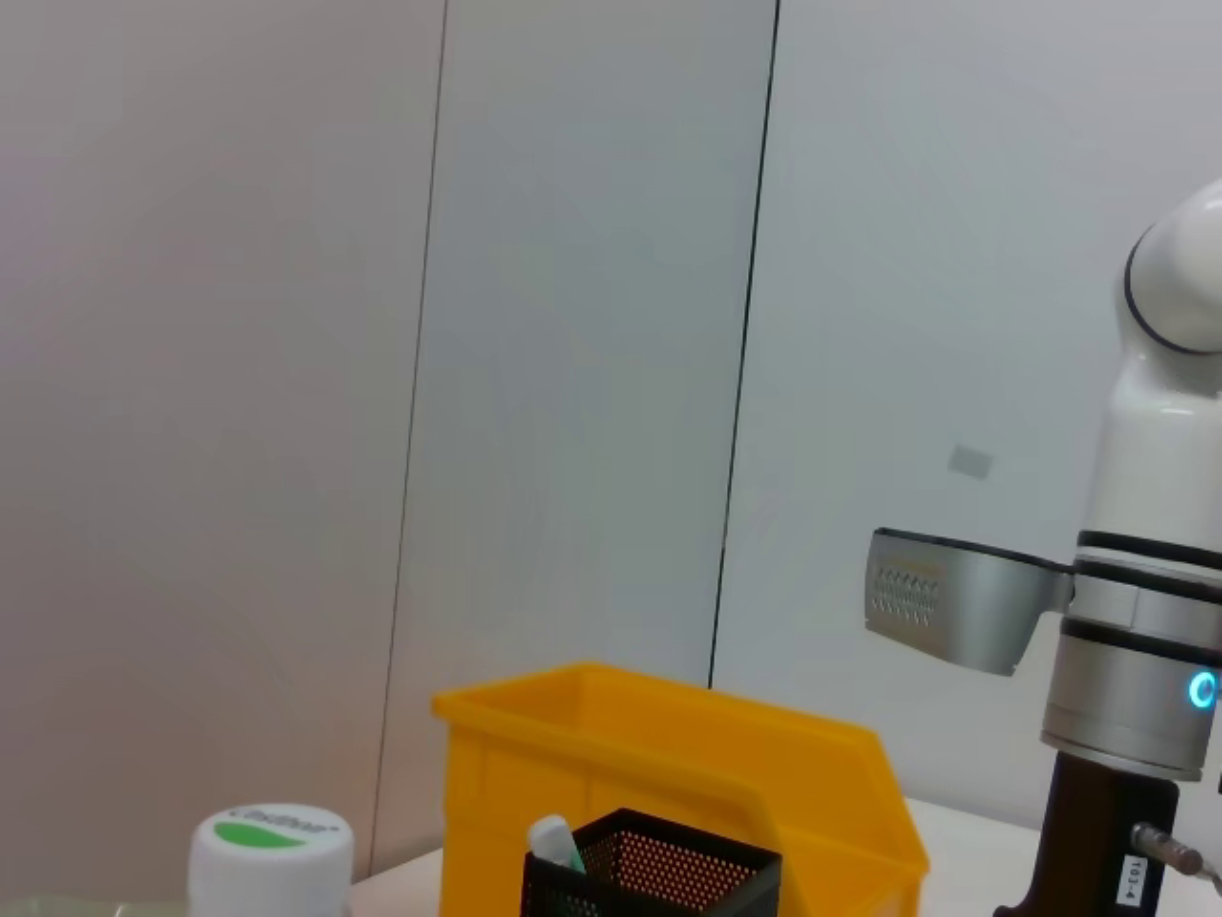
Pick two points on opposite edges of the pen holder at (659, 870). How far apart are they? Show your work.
Physical size ≈ 9.7 cm
Opposite edges: (524, 862), (779, 862)
Size in pixels = 779 - 524 = 255 px
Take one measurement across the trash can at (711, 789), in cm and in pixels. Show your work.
Physical size ≈ 22.7 cm
Opposite edges: (445, 789), (900, 789)
Size in pixels = 900 - 445 = 455 px
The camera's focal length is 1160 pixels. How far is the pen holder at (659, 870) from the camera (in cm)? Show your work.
Depth = focal length * physical size / size in pixels = 1160 * 9.7 / 255 = 44.1 cm
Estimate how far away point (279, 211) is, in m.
0.56
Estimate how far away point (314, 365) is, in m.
0.59
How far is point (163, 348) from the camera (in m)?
0.51
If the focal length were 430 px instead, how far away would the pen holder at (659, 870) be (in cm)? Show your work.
Depth = focal length * physical size / size in pixels = 430 * 9.7 / 255 = 16.4 cm
